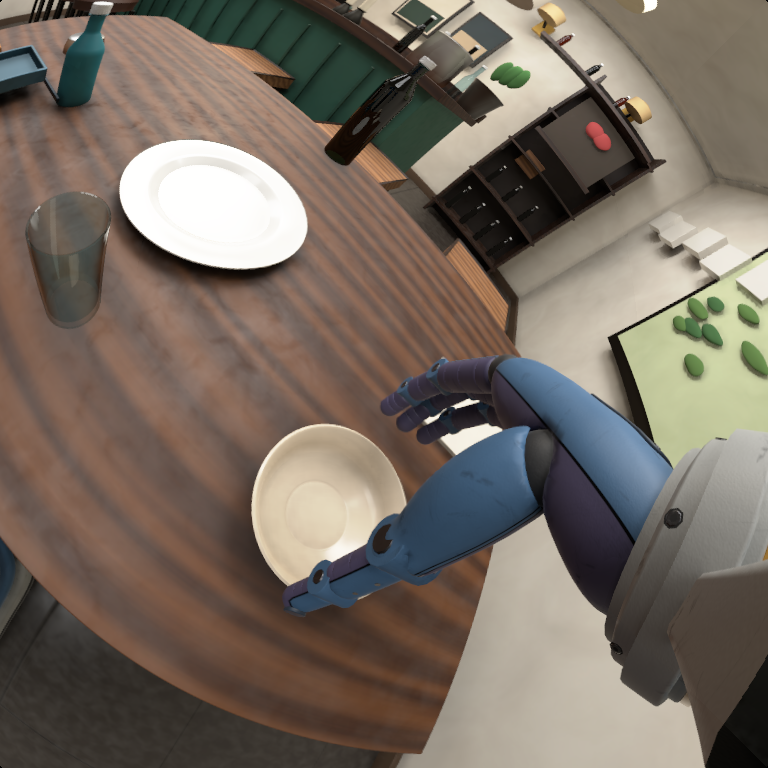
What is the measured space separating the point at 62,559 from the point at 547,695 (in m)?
1.306

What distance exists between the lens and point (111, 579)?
0.141 metres

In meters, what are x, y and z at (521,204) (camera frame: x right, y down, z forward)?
(1.469, -1.918, 2.910)

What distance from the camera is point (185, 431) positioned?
0.749 ft

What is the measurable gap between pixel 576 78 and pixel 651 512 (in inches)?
163.57

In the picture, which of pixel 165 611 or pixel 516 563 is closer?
pixel 165 611

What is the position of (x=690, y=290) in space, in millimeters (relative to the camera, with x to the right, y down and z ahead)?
(2052, -626, 1433)

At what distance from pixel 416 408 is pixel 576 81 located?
4.075 m

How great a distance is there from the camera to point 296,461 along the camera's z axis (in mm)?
272

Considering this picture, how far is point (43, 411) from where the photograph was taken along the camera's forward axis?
0.481ft

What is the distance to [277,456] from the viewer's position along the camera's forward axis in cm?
24.3

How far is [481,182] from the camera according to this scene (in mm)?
2932

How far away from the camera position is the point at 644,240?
230.5 cm

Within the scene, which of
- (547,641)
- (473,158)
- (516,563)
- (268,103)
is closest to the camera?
(268,103)

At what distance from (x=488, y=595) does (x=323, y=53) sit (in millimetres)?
2535

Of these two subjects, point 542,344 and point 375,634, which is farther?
point 542,344

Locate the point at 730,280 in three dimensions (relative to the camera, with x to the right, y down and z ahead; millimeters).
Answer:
(2006, -599, 1045)

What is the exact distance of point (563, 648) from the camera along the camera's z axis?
2.470 ft

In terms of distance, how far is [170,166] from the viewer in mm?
286

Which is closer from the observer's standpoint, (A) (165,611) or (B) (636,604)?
(B) (636,604)

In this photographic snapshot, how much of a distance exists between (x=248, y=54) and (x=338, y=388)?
67.50 inches

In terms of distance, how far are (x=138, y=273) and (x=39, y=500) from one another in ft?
0.718

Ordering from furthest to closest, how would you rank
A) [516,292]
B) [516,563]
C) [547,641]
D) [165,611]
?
1. [516,292]
2. [516,563]
3. [547,641]
4. [165,611]
